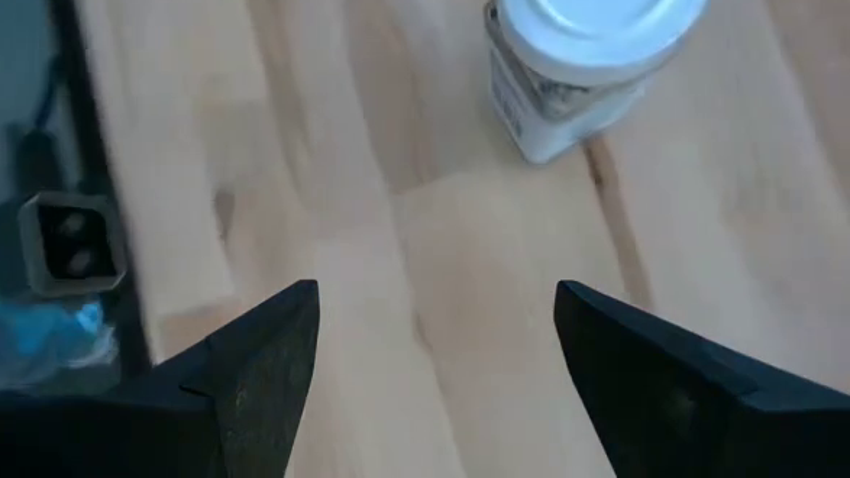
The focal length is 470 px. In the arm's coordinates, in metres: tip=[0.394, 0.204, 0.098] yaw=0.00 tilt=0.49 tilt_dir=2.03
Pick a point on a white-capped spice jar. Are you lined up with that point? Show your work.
White-capped spice jar: at (591, 16)
Going straight down, the gripper lands at: (472, 279)
Offset right in the picture ~ 0.034 m
Offset up in the picture ~ 0.062 m
Picture right, in the arm's axes = (cos(yaw), sin(yaw)) = (cos(0.00), sin(0.00)) = (1.000, 0.000)
Picture up, in the arm's axes = (-sin(yaw), cos(yaw)) = (0.000, 1.000)
Move = offset right * picture right + offset up * picture up = 0.034 * (1.000, 0.000) + 0.062 * (0.000, 1.000) = (0.034, 0.062) m
New position = tip + move = (0.394, 0.204) + (0.034, 0.062) = (0.428, 0.266) m
Length of the move = sqrt(0.034**2 + 0.062**2) = 0.071 m
Lined up (within 0.02 m)? 0.071 >= 0.02, so no
